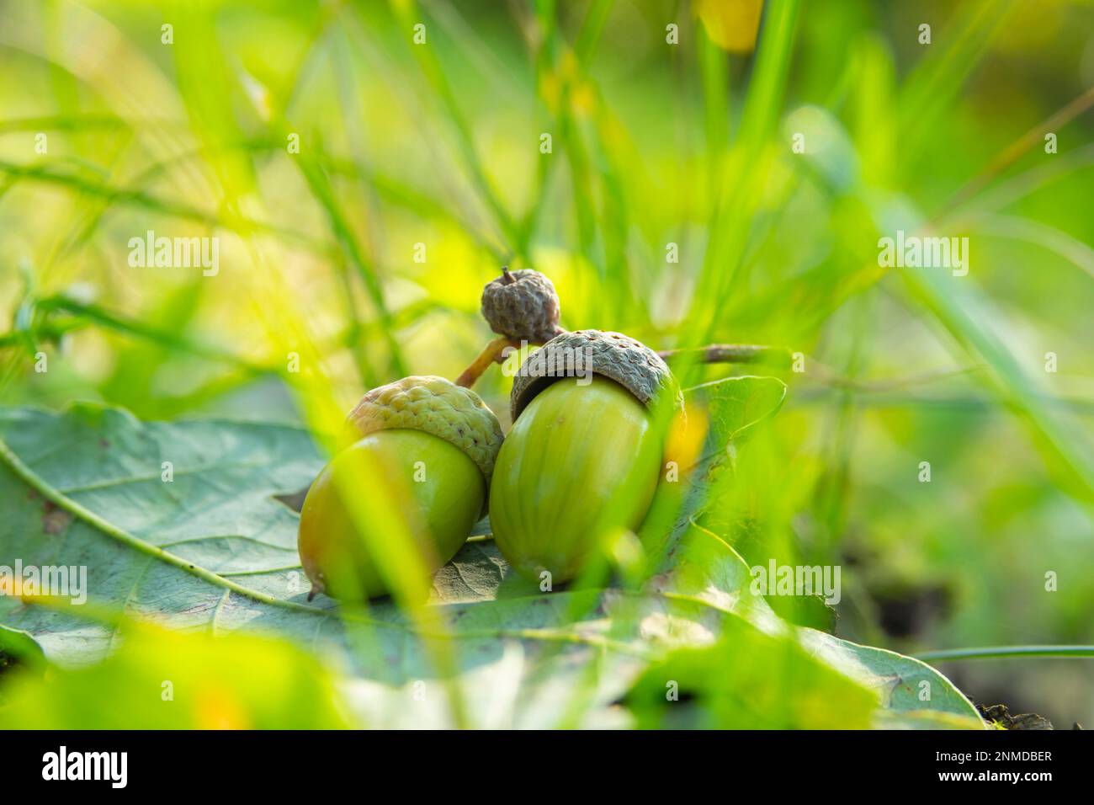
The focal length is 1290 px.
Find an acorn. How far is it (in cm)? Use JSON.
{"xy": [580, 450], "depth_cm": 12.5}
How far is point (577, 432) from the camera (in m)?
0.127
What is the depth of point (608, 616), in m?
0.117
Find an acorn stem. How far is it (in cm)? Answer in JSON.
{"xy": [731, 354], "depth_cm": 14.6}
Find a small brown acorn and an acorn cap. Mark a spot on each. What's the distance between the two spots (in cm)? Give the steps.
Small brown acorn: at (522, 306), depth ≈ 14.2 cm
Acorn cap: at (601, 363), depth ≈ 13.2 cm
Gap in the image plane ≈ 1.1 cm
Depth gap = 14.2 - 13.2 = 1.0 cm
Straight-line distance = √(gap in the image plane² + depth gap²) = √(1.1² + 1.0²) = 1.5 cm
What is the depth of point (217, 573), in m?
0.139
